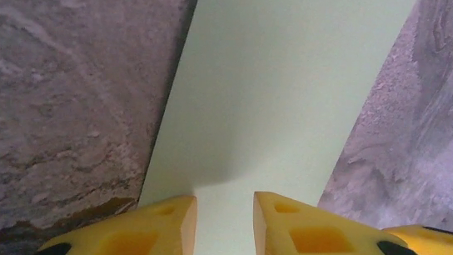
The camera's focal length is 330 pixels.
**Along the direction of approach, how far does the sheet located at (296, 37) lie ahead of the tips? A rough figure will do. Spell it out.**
two centimetres

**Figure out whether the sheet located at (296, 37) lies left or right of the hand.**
right

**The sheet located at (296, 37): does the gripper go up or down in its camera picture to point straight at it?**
up

